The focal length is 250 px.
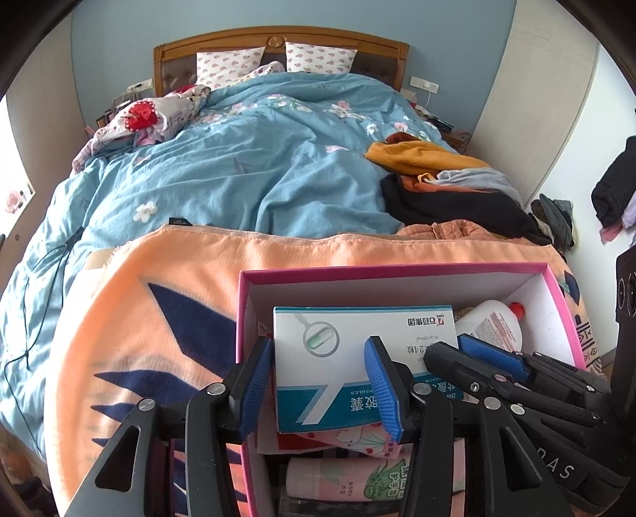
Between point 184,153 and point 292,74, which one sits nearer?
point 184,153

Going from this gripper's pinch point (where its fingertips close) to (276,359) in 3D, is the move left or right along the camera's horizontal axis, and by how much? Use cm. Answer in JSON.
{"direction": "left", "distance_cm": 2.1}

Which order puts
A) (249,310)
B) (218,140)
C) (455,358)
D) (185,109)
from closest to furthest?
(455,358) < (249,310) < (218,140) < (185,109)

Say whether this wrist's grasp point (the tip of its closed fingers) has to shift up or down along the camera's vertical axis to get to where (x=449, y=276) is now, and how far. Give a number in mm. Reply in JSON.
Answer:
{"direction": "up", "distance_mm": 38}

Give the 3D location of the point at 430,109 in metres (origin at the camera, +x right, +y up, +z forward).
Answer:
(0.889, 1.374, 1.465)

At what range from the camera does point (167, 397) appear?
178 millimetres

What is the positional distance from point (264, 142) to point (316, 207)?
0.326 metres

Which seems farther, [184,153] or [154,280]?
[184,153]

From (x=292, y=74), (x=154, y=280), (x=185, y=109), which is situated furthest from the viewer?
(x=292, y=74)

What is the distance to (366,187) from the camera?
0.487 m

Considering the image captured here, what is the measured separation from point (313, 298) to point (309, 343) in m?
0.046

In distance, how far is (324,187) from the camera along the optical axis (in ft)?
1.498

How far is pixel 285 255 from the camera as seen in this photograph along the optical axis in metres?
0.290

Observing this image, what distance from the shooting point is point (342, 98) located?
953mm

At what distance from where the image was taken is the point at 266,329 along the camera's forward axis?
0.637 feet

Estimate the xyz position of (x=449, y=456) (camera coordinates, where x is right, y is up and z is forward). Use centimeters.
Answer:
(3.5, -4.7, 4.6)

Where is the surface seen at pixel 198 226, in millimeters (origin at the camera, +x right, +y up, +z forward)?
(-167, 75, 305)

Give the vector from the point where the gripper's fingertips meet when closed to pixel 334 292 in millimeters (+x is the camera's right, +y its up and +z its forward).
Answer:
(10, 27, 31)

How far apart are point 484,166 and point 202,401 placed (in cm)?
78.3

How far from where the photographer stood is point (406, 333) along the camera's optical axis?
13.3 cm

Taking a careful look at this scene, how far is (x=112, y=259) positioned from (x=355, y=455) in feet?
1.203

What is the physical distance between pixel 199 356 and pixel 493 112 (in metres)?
2.368

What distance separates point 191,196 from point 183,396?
36.0cm

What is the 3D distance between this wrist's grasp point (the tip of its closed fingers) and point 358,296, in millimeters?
53

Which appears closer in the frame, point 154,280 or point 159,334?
point 159,334

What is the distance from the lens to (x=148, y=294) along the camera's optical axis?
0.236m

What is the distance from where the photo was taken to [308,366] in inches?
4.62
